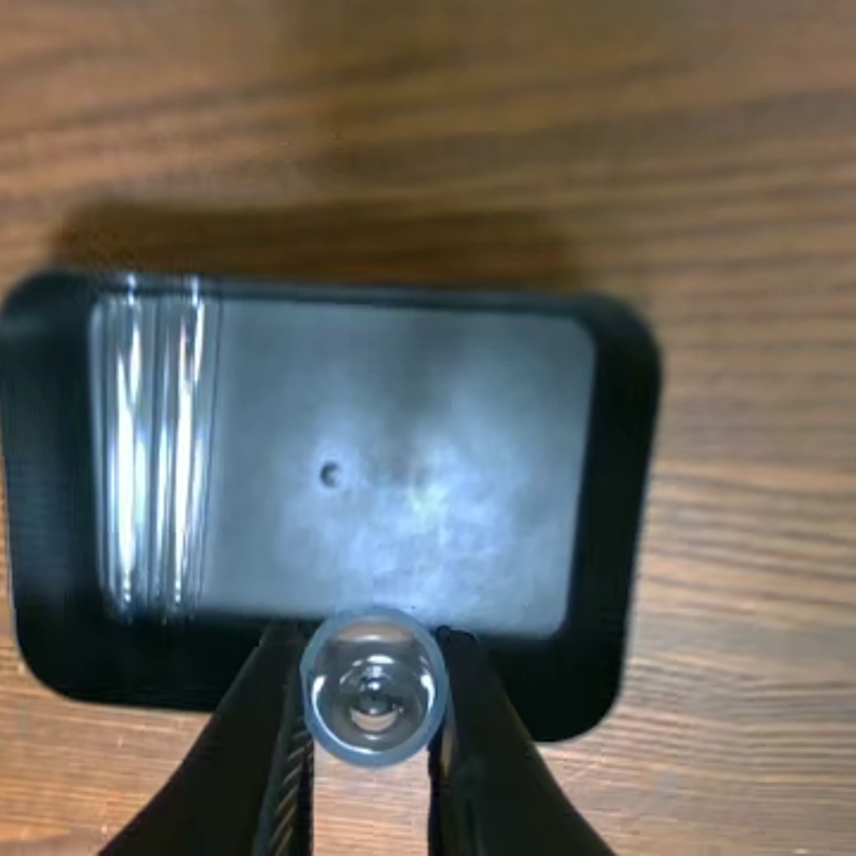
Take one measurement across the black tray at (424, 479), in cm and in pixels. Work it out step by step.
True size ≈ 18.5 cm
Opposite edges: (6, 483), (637, 522)
Size in the image = √((637 - 6)² + (522 - 483)²) = 632 px
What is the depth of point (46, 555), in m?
0.24
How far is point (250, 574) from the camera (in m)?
0.27
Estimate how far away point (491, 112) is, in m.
0.23
